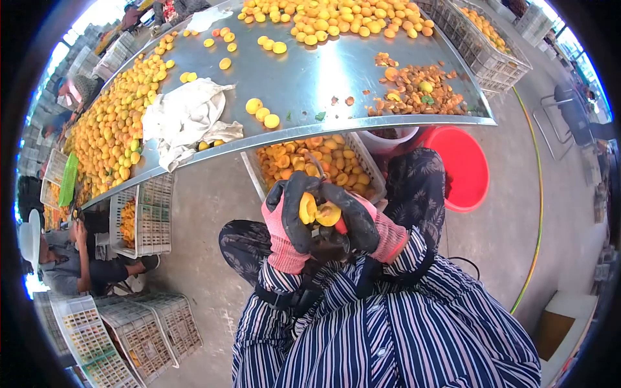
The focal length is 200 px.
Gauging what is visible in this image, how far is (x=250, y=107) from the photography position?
0.46 metres

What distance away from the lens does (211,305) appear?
83.3 centimetres

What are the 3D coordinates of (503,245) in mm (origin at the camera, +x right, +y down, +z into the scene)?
(1114, 270, 788)

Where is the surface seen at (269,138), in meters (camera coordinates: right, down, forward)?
(-0.113, -0.143, 0.428)

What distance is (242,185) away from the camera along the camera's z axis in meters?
0.90

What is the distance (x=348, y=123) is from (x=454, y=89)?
1.365ft

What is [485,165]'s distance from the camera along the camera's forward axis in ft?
1.79

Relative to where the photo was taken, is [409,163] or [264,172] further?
[264,172]

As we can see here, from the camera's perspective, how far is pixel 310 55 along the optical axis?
1.698ft

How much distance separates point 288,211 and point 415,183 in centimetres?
29.4

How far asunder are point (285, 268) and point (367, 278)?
16.7cm

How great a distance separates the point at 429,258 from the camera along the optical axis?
0.27m

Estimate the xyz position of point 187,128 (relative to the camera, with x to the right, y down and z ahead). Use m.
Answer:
(-0.368, -0.200, 0.438)

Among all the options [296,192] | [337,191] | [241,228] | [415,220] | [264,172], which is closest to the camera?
[296,192]

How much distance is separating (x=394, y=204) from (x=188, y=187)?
1.01 metres

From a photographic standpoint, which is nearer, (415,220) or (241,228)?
(415,220)

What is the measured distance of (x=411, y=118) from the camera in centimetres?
40.5

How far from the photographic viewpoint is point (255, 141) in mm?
433

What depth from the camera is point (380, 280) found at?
34.2cm

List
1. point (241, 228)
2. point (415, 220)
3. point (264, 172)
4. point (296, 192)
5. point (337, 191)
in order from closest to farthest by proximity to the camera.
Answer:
1. point (296, 192)
2. point (337, 191)
3. point (415, 220)
4. point (241, 228)
5. point (264, 172)

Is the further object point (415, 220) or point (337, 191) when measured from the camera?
point (415, 220)

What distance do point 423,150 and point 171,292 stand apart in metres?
1.35

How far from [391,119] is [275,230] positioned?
1.164 feet
